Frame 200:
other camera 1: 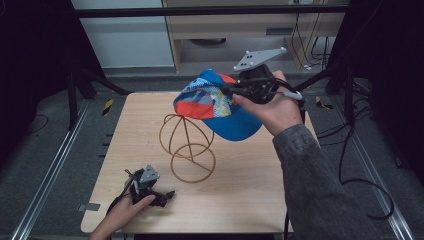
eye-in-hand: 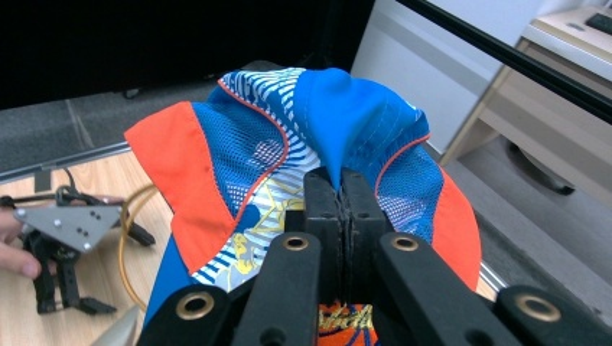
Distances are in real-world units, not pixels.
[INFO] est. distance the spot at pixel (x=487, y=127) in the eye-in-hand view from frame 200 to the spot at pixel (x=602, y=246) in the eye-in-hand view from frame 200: 0.75 metres
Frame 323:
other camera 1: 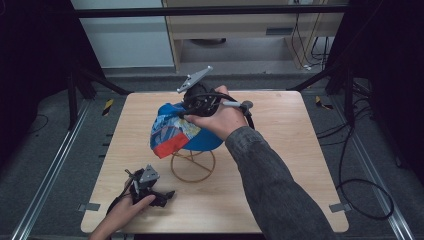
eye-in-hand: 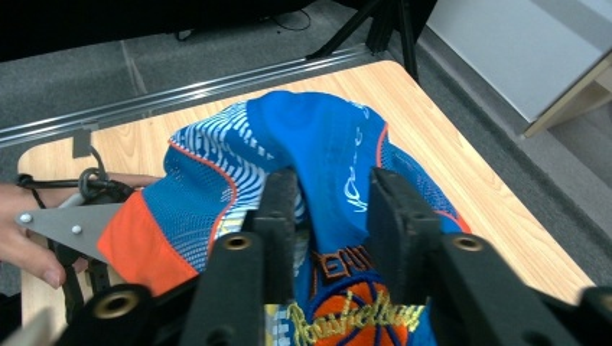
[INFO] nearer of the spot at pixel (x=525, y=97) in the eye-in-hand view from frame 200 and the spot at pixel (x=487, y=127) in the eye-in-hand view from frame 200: the spot at pixel (x=525, y=97) in the eye-in-hand view from frame 200
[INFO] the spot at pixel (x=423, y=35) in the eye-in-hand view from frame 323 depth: 1.65 metres
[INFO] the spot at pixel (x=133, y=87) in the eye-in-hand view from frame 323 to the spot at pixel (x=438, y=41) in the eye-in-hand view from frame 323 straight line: 1.46 metres
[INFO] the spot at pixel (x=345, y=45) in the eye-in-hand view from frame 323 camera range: 1.62 metres
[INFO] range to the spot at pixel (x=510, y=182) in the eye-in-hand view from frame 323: 1.24 metres
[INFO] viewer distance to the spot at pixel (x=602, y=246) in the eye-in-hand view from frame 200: 1.45 metres
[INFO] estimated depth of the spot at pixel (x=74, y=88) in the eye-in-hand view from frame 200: 1.38 metres
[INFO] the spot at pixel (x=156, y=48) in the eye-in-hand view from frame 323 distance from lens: 1.43 metres
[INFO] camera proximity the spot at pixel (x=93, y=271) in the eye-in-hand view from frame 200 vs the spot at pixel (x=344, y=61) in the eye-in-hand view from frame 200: the spot at pixel (x=93, y=271) in the eye-in-hand view from frame 200
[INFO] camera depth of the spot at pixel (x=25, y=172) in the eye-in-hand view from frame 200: 1.18 metres
